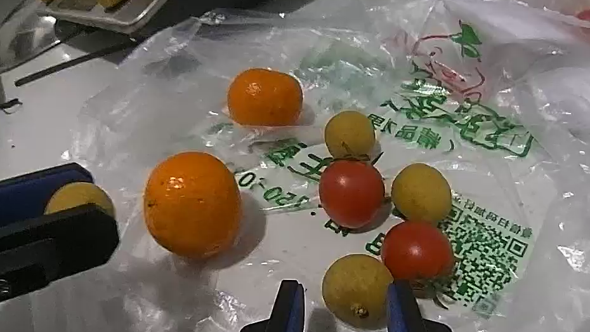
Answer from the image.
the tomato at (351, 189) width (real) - 3 cm
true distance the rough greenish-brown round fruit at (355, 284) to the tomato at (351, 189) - 4 cm
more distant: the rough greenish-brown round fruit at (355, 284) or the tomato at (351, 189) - The tomato
